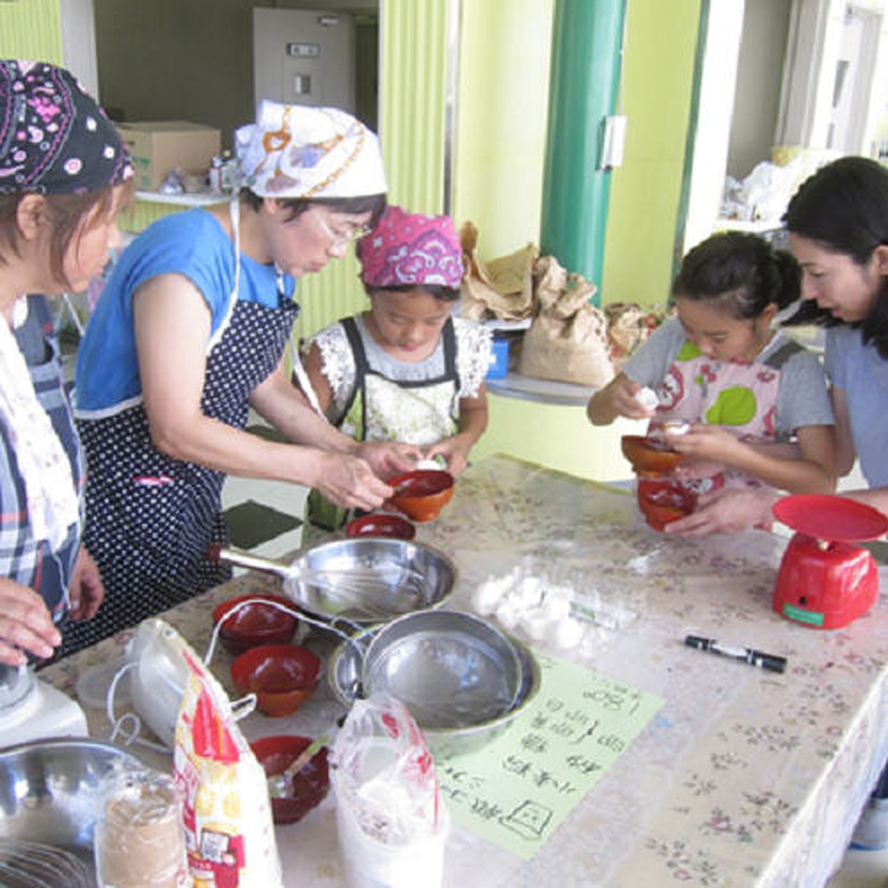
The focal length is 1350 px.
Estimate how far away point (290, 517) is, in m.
3.932
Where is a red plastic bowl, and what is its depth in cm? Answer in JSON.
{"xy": [277, 677], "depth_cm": 174.8}
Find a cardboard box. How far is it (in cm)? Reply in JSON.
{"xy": [169, 150], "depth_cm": 477.9}
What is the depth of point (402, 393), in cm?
250.1
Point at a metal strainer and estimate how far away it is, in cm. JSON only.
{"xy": [444, 668], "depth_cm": 175.9}
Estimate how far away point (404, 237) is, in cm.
234.9
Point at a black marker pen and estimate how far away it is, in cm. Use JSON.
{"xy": [739, 654], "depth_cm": 186.6}
